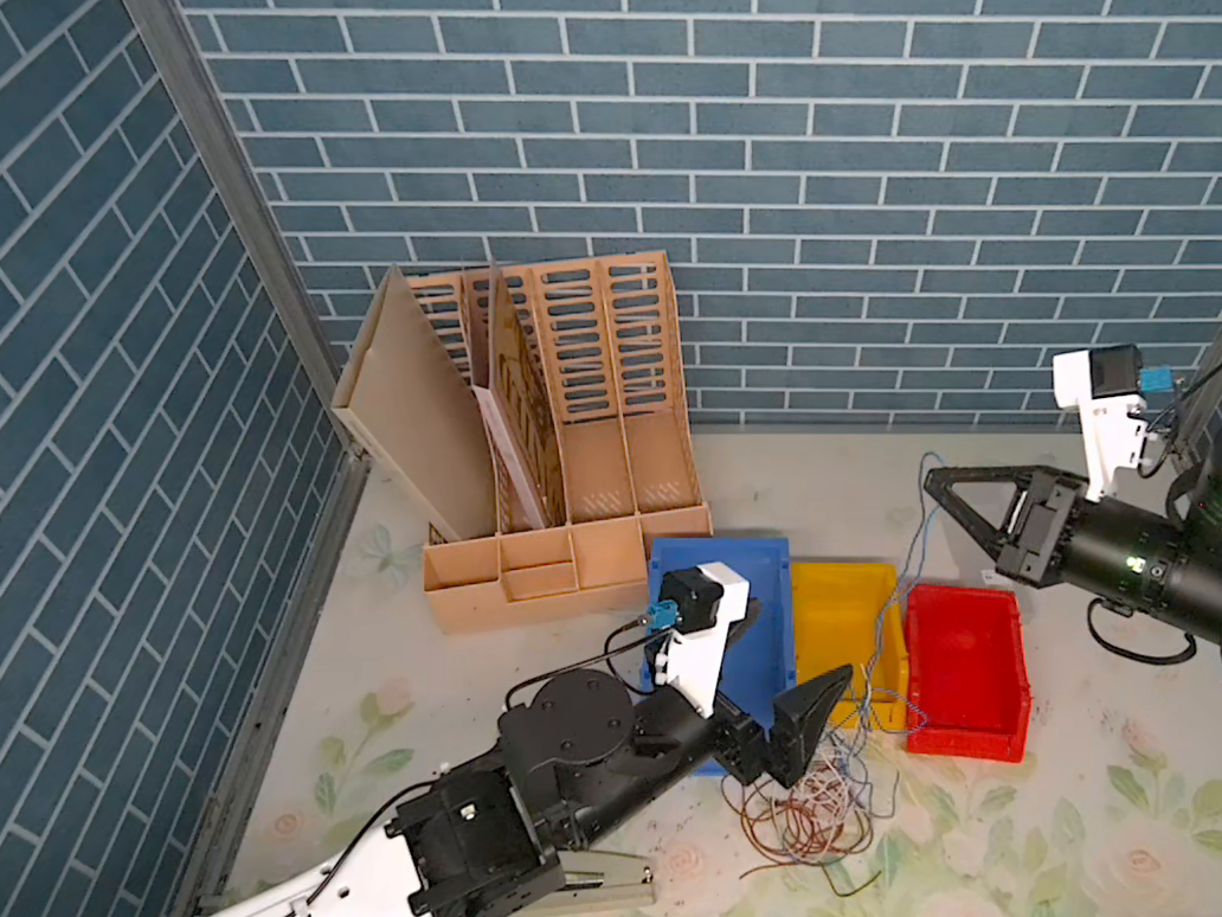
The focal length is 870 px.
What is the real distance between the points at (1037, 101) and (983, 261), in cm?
19.6
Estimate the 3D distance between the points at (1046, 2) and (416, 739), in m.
0.983
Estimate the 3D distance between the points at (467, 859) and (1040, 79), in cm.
88.6
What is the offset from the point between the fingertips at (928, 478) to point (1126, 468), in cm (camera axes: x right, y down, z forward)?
10.3, -0.4, -6.3
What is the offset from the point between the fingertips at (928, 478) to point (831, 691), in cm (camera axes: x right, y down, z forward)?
-6.3, 14.4, 1.3
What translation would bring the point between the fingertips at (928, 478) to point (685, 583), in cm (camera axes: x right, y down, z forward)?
-15.8, 6.5, -5.9
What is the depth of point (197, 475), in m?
0.911
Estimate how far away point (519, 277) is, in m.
1.029
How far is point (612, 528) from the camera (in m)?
1.018
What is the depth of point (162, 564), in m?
0.849
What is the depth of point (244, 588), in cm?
100.3
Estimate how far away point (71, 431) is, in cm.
73.4
